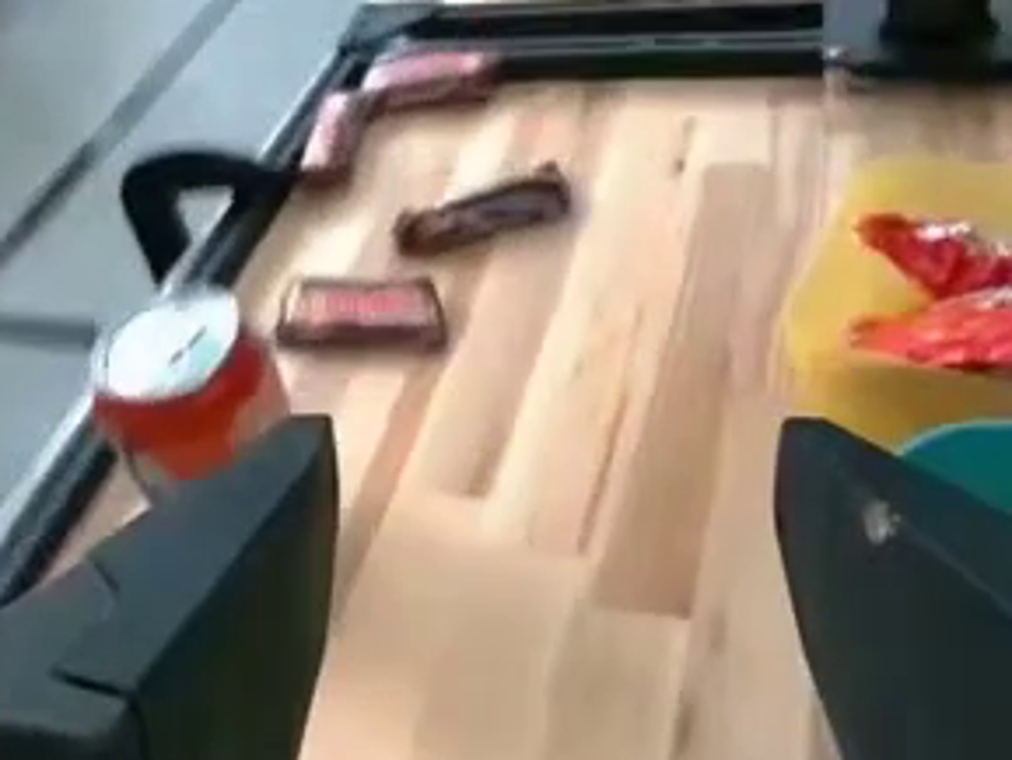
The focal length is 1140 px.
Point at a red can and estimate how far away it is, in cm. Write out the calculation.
Position in the image: (180, 383)
Edge pixels: (110, 439), (257, 337)
Size in the image = sqrt((257 - 110)^2 + (439 - 337)^2) = 179 px
True size: about 6.2 cm
Distance from the camera = focal length * true size / size in the image = 1140 * 6.2 / 179 = 39.5 cm
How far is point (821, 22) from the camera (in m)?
0.702
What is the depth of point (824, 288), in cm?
46.6
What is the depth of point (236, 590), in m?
0.071
